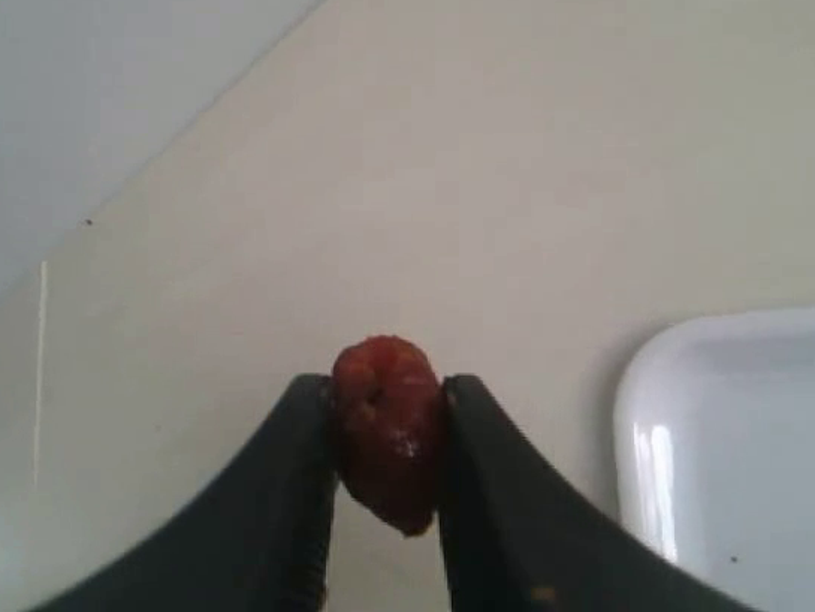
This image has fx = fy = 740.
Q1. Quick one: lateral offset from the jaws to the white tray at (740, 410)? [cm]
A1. 9.5 cm to the right

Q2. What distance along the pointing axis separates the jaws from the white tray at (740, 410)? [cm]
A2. 6.4 cm

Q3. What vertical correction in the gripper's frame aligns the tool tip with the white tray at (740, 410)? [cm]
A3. 4.3 cm down

